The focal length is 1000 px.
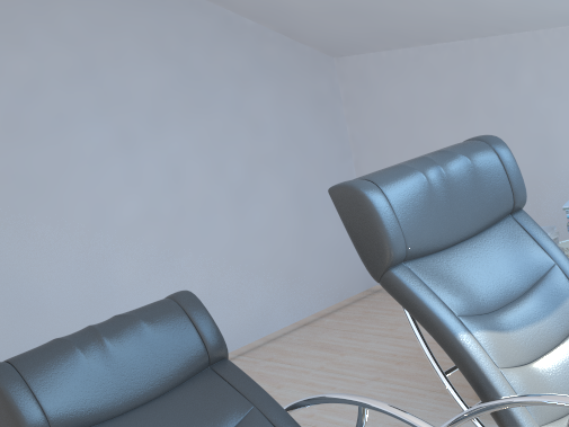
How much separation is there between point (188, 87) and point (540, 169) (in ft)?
6.32

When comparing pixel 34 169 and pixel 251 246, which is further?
pixel 251 246

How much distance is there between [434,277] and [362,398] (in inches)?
17.8

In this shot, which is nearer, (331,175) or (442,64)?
(442,64)

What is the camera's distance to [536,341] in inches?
122

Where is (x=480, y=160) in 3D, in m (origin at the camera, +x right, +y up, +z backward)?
(0.66, 0.18, -3.34)

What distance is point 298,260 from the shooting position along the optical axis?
5954 mm

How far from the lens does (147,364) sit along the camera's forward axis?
3168 millimetres

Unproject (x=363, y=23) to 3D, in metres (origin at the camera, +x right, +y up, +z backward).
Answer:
(0.42, 1.02, -5.36)

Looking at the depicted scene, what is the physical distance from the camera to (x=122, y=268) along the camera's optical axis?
5.21 meters

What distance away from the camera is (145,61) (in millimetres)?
5278

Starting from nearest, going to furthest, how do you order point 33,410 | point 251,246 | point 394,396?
1. point 33,410
2. point 394,396
3. point 251,246

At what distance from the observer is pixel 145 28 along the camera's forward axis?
5274mm

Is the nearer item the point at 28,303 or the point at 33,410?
the point at 33,410

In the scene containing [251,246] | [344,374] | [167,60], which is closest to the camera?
[344,374]

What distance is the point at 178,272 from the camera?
5424mm

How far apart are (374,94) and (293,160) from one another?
62 centimetres

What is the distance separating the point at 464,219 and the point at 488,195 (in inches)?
5.6

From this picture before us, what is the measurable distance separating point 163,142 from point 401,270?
2.58 m

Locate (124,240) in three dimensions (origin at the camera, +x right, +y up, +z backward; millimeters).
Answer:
(-806, -138, -5217)

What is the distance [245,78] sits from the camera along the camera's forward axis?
5.68m

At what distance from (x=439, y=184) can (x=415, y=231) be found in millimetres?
214

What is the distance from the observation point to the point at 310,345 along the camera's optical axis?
5.60 m
